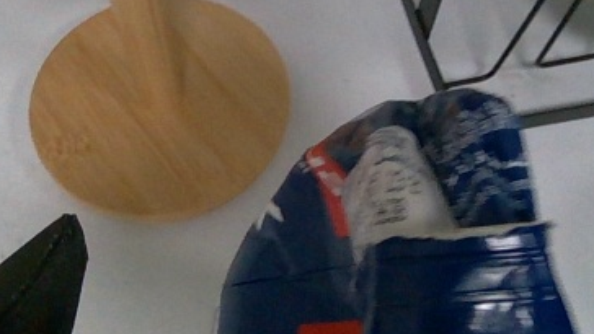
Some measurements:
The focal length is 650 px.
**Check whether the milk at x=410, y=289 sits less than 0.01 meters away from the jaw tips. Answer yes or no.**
no

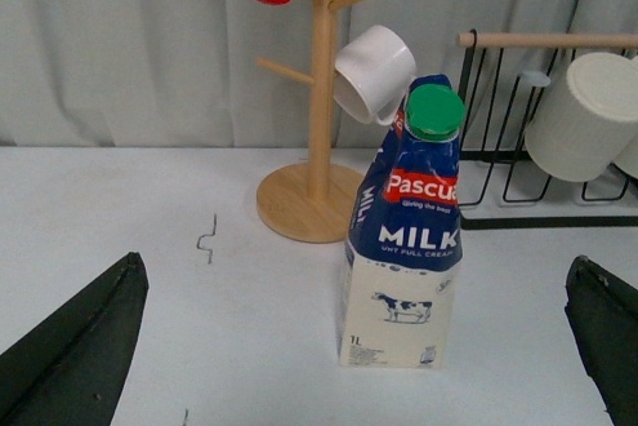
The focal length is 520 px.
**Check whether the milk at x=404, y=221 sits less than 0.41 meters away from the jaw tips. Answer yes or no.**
yes

